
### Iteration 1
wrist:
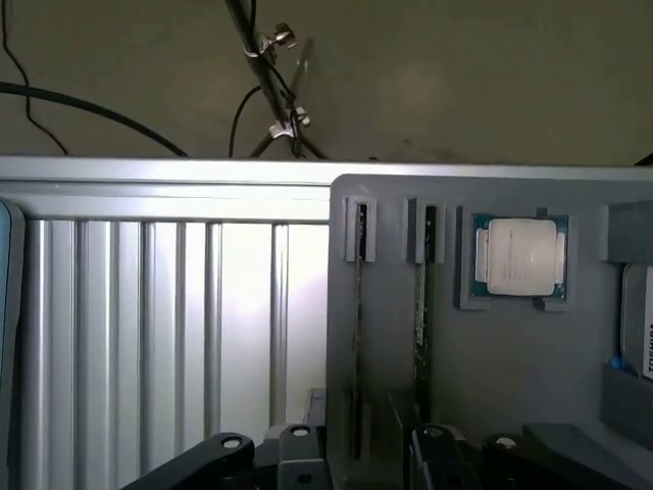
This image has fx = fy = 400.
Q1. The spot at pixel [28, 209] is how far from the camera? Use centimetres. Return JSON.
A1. {"result_cm": 23.8}

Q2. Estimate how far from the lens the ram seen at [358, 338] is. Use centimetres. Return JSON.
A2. {"result_cm": 23.0}

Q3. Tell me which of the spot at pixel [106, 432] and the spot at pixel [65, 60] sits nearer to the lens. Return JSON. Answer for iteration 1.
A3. {"result": "spot at pixel [106, 432]"}


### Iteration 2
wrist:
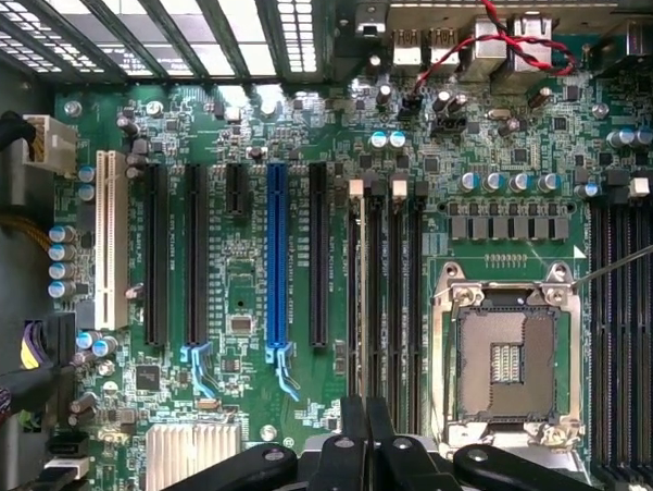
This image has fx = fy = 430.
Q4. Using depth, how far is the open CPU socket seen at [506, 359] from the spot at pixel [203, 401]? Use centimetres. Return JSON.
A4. {"result_cm": 15.5}

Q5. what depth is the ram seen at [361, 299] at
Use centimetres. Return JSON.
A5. {"result_cm": 21.2}

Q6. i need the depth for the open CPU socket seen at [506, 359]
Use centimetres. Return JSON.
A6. {"result_cm": 21.6}

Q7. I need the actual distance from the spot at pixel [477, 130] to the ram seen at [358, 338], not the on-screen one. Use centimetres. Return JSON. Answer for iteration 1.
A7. {"result_cm": 102.7}


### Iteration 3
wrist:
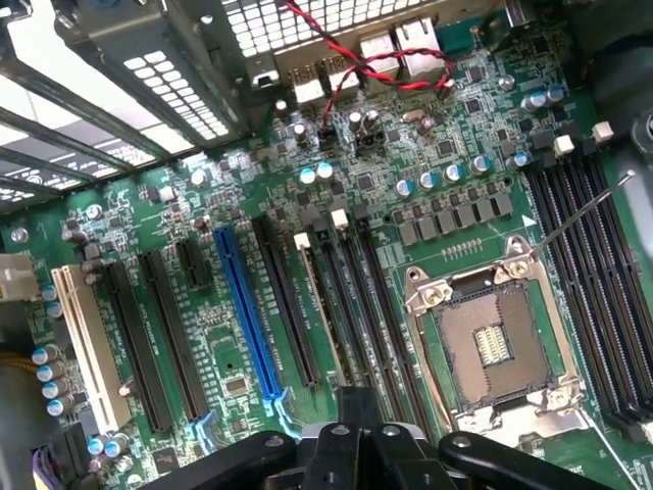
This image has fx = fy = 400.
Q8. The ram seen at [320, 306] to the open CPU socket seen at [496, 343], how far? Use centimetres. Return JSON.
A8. {"result_cm": 9.5}

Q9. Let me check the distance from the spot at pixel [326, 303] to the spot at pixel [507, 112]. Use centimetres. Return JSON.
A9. {"result_cm": 13.9}

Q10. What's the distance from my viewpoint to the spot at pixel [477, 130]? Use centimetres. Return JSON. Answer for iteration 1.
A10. {"result_cm": 109.7}

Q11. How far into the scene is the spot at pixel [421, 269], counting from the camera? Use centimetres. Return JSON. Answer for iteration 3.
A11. {"result_cm": 21.1}

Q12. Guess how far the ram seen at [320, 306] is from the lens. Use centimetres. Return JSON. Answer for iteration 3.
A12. {"result_cm": 20.7}

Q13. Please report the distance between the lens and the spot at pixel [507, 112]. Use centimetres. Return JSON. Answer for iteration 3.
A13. {"result_cm": 21.1}

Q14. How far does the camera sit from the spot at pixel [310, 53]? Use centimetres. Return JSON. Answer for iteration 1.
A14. {"result_cm": 109.0}

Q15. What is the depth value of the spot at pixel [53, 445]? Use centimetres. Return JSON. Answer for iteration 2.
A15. {"result_cm": 21.1}

